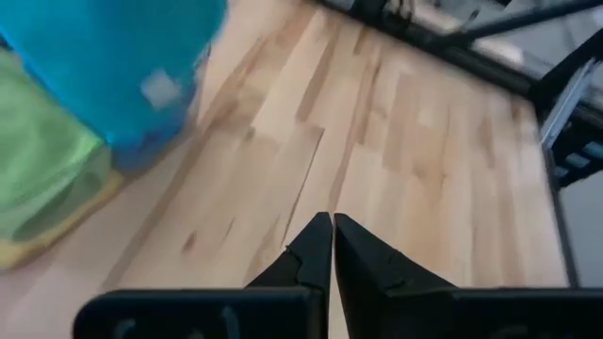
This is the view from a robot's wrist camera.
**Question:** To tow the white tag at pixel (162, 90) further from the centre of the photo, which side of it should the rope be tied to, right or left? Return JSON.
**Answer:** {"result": "left"}

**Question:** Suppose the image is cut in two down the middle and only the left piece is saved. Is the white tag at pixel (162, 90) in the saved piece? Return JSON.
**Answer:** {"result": "yes"}

